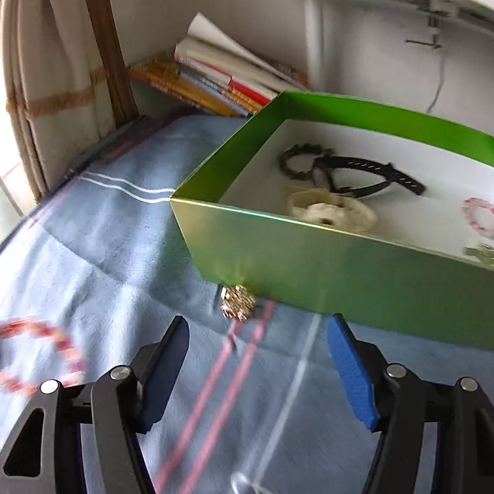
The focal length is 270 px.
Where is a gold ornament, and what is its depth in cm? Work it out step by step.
Location: (237, 303)
Edges: (239, 285), (239, 321)
Apparent span = 321 - 285 = 36 px
Real span ~ 2.3 cm
Distance from the camera = focal length * real span / apparent span = 270 * 2.3 / 36 = 17.2 cm
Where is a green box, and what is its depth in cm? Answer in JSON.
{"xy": [350, 282], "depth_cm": 12.5}
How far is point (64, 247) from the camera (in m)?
0.226
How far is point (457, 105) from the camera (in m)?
0.330
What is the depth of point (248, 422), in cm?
12.1
